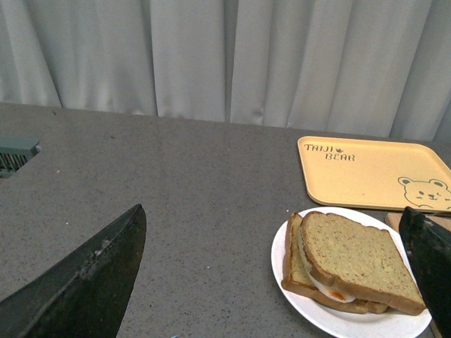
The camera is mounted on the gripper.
For someone being photographed and looking back at this camera, is the top slice at (357, 258) on their right or left? Left.
If the top slice at (357, 258) swapped spots with whatever lies at the centre of the frame, would the top slice at (357, 258) head left or right? Left.
